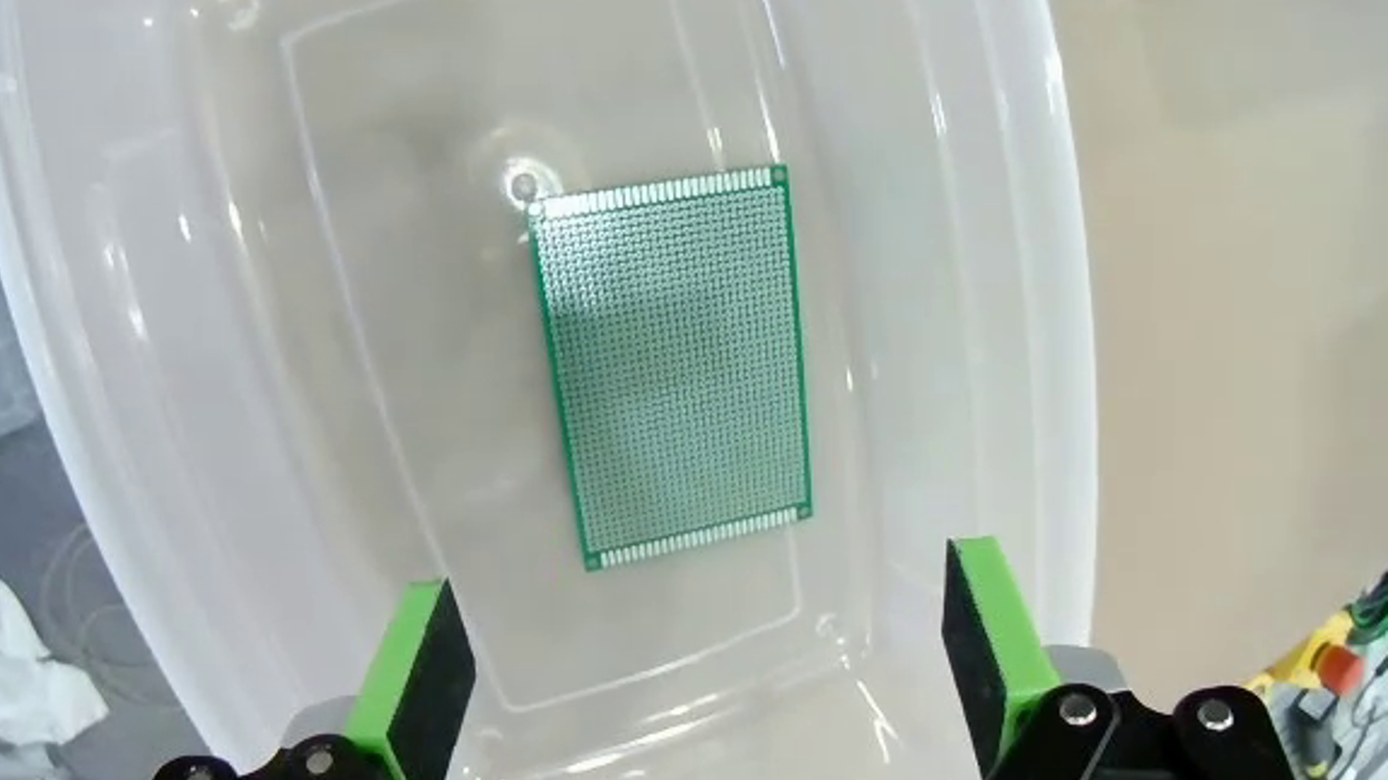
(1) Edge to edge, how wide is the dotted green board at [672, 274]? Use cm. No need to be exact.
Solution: 8 cm
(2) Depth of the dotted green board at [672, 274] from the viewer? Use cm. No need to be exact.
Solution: 27 cm
